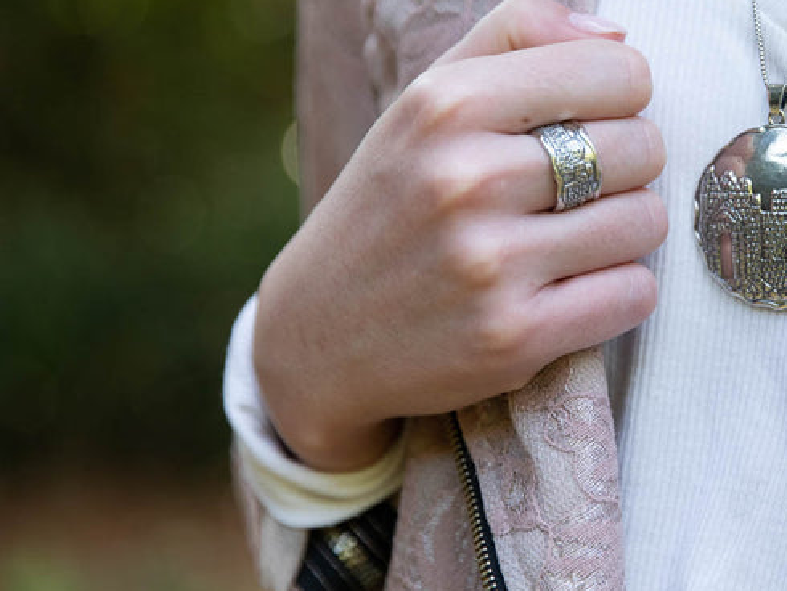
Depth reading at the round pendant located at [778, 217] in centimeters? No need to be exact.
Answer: Around 45cm.
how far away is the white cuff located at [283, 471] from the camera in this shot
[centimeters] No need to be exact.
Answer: I'd estimate 52cm.
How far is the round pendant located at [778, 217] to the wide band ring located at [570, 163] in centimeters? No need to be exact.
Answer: About 5cm.
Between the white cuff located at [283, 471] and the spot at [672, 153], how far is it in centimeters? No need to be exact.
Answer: Roughly 14cm.
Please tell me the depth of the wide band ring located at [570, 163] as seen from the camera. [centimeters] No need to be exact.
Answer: The camera is 44cm from the wide band ring located at [570, 163].
